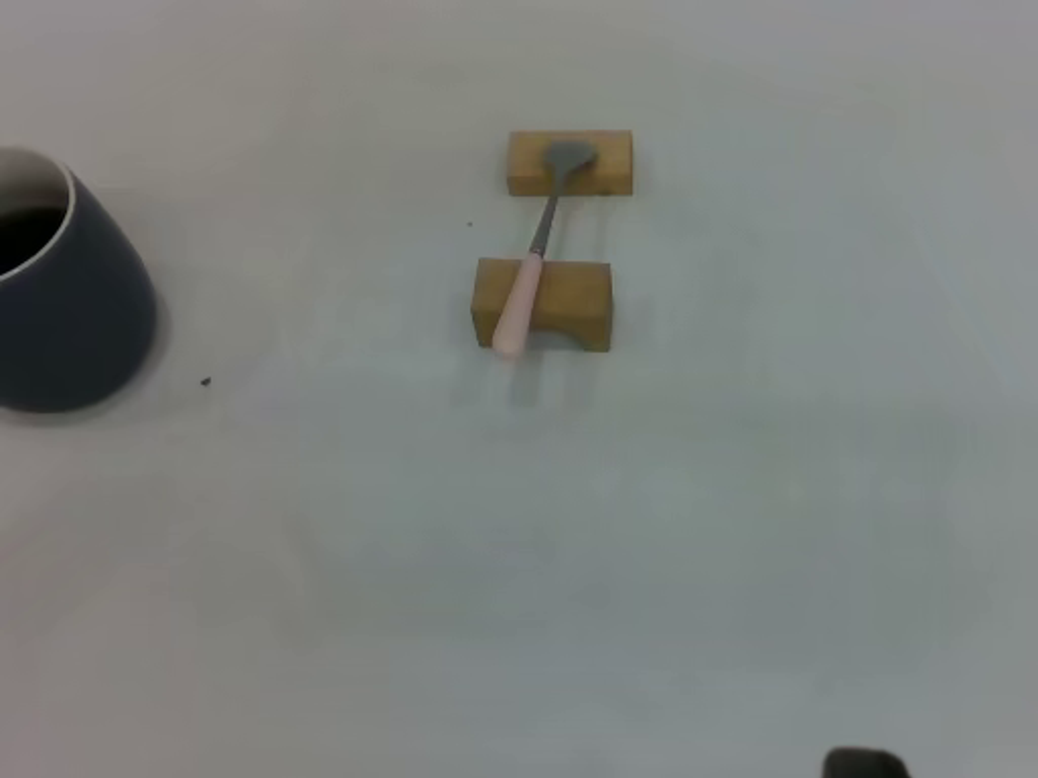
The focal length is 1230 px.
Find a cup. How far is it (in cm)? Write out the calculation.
Position in the image: (73, 306)
Edge pixels: (79, 177), (79, 408)
Apparent size = 408 - 177 = 231 px
Physical size ≈ 10.0 cm
Distance from the camera = focal length * physical size / apparent size = 1230 * 10.0 / 231 = 53.2 cm
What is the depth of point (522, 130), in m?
0.608
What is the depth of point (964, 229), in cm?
59.8
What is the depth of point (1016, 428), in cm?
54.4
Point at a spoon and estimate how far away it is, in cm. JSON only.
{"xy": [528, 272], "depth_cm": 54.8}
